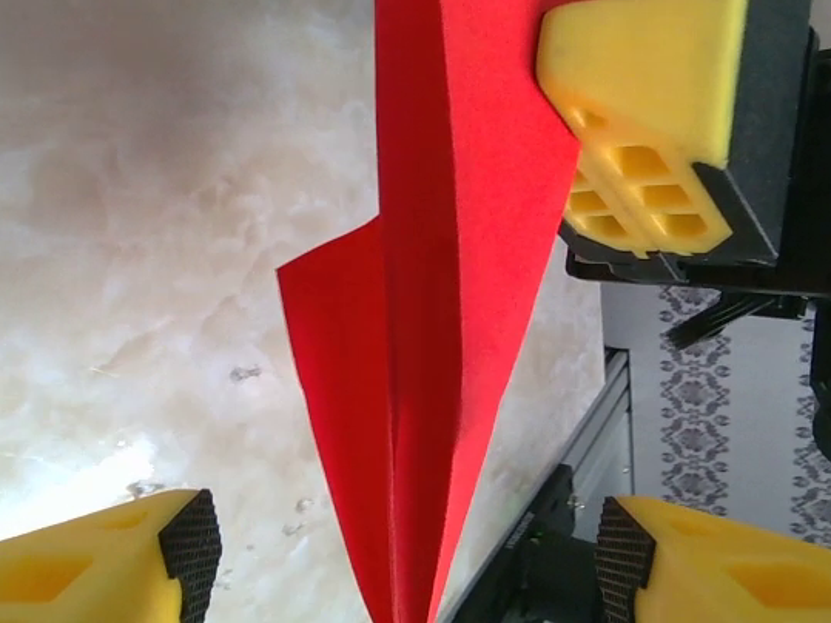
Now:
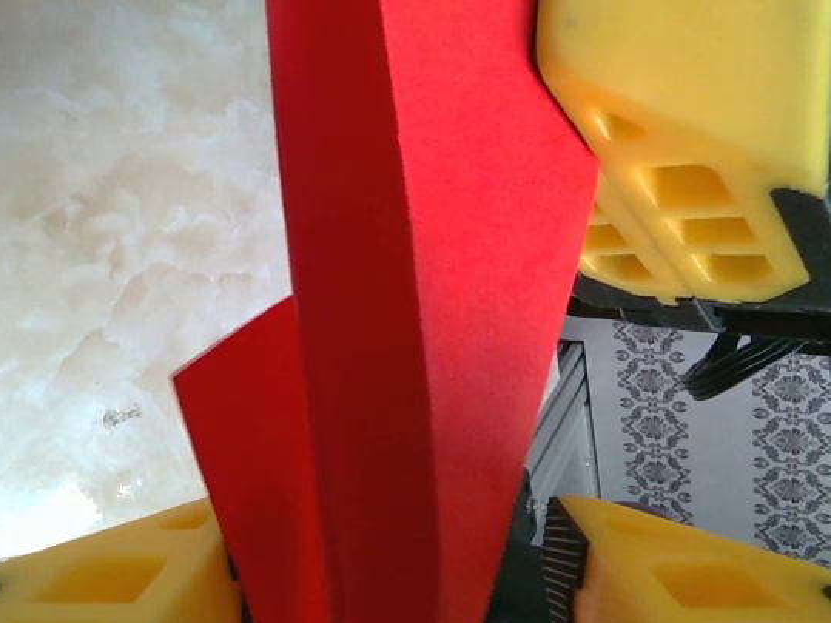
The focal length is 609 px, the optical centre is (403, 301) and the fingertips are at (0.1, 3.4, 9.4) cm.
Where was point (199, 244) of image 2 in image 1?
[314, 227]
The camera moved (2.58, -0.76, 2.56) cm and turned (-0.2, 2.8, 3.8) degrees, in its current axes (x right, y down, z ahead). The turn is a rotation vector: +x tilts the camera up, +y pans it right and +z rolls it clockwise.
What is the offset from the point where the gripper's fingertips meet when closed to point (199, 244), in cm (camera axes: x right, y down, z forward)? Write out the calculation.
Match in image 1: (314, 227)
Lens distortion: small
Corrected for the turn = (314, 227) rotated by (0.2, -2.8, -3.8) degrees = (278, 231)
Parallax in x = 278 - 199 = 79 px
Pixels from centre = 278 - 403 = -125 px
Depth = (focal length · move right - pixels from centre · move ahead) / parallax = (609 · 2.58 - (-125) · 2.56) / 79 = (1571.22 - (-320)) / 79 = 1891.22 / 79 = 23.9 cm
Right of the camera = (x - centre x) · depth / focal length = (199 - 403) · 23.9 / 609 = -8.0 cm
Down from the camera = (y - centre y) · depth / focal length = (244 - 301) · 23.9 / 609 = -2.2 cm
Offset = (right, down, depth) - fingertips = (-8.0, -2.2, 23.9) - (0.1, 3.4, 9.4) = (-8.1, -5.6, 14.5) cm
Would the fingertips close on that exact spot? no
